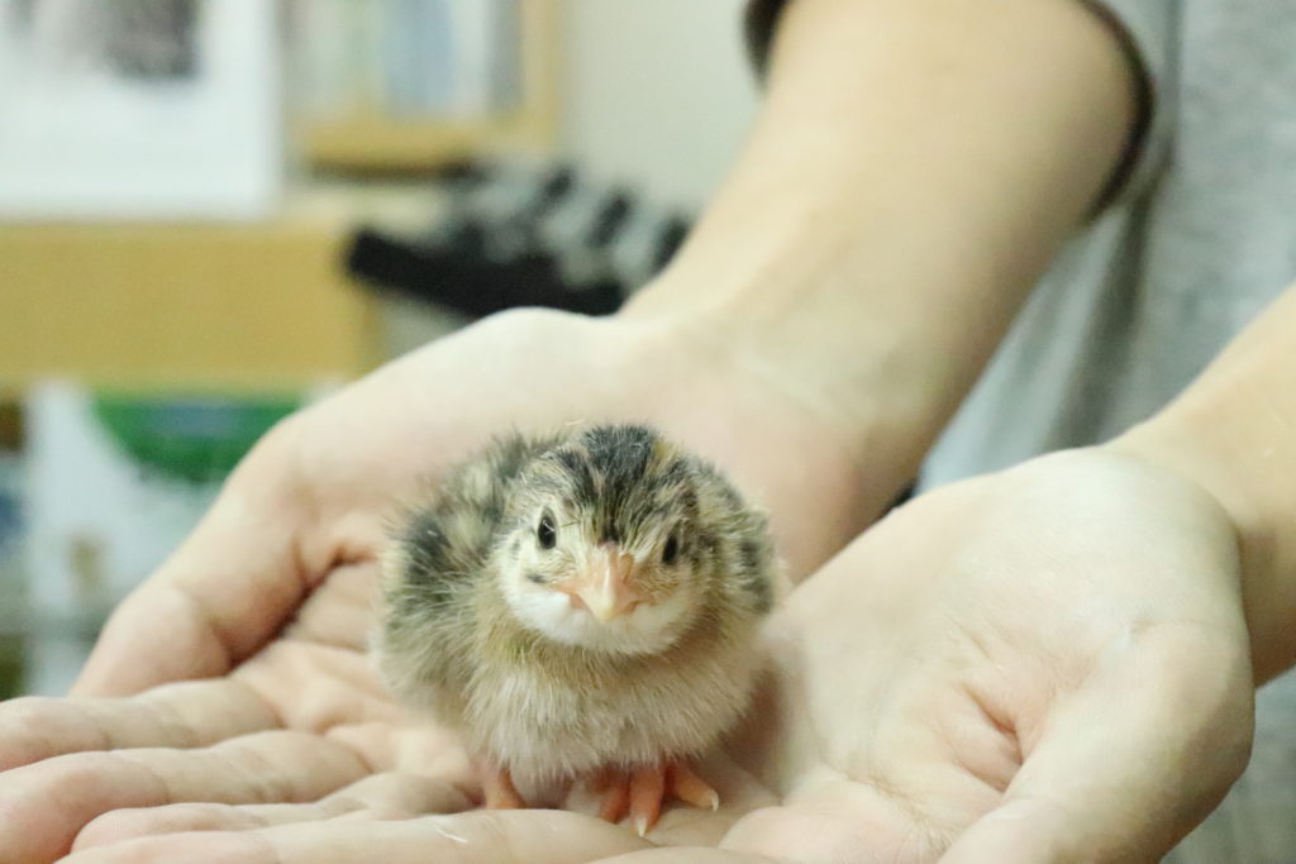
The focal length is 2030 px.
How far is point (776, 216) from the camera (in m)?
0.318
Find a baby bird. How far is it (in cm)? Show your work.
Pixel: (582, 615)
Edge pixels: (391, 545), (753, 678)
Apparent span = √((753 − 391)² + (678 − 545)²) = 386 px
Actual span ≈ 4.7 cm
Distance from the camera = focal length × actual span / apparent span = 2030 × 4.7 / 386 = 24.7 cm
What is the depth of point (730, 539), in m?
0.252
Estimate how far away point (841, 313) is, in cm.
30.9
